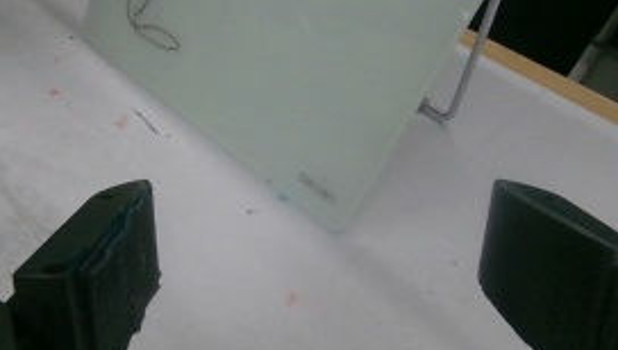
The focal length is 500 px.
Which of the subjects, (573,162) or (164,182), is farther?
(573,162)

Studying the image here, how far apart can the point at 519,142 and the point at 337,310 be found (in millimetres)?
203

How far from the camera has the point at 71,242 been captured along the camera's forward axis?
0.238ft

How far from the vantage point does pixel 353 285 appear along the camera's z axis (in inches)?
8.30

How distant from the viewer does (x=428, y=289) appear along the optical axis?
219 mm

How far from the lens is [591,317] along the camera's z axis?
0.242 ft

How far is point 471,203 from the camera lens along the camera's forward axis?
27.4cm

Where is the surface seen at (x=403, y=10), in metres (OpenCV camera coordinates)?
(0.038, -0.068, 0.209)

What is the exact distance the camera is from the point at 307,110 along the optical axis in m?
0.234

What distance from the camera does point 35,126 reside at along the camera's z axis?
23.9 centimetres

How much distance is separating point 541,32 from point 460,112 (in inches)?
58.61

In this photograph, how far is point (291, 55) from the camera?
9.29 inches

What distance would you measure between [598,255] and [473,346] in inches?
5.62

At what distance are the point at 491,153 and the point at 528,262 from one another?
0.800ft

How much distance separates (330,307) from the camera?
0.199m

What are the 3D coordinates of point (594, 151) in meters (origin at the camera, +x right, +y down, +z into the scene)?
(0.196, -0.016, 0.351)

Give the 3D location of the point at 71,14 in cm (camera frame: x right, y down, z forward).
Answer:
(-16.0, -10.8, 32.8)

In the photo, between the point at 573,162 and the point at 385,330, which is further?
the point at 573,162

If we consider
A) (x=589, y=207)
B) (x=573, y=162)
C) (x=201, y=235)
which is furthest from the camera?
(x=573, y=162)

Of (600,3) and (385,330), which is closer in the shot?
(385,330)

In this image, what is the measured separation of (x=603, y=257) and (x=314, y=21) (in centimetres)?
18.0

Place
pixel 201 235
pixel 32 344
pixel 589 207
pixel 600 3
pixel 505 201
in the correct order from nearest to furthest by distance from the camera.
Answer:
1. pixel 32 344
2. pixel 505 201
3. pixel 201 235
4. pixel 589 207
5. pixel 600 3

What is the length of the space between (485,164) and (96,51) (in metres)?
0.248
